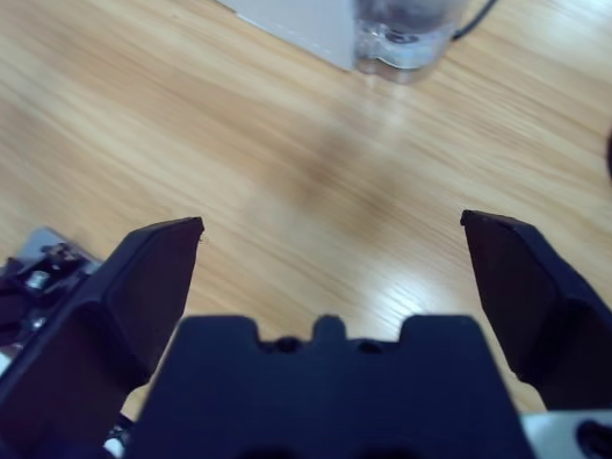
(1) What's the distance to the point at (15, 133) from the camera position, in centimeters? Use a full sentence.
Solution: The point at (15, 133) sits 36.9 cm from the camera.
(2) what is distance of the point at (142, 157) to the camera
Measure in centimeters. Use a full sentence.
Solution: From the viewpoint of this photo, the point at (142, 157) is 34.5 cm away.
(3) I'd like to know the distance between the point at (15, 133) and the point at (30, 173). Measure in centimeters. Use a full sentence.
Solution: In the real scene, the point at (15, 133) and the point at (30, 173) are separated by 4.8 cm, point to point.
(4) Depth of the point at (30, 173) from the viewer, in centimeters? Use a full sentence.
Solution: The estimated depth of the point at (30, 173) from the camera is 36.3 cm.
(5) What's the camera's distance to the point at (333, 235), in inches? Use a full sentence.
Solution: Measured from the camera, the point at (333, 235) is 12.2 in away.
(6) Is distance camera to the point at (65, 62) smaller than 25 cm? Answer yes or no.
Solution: no
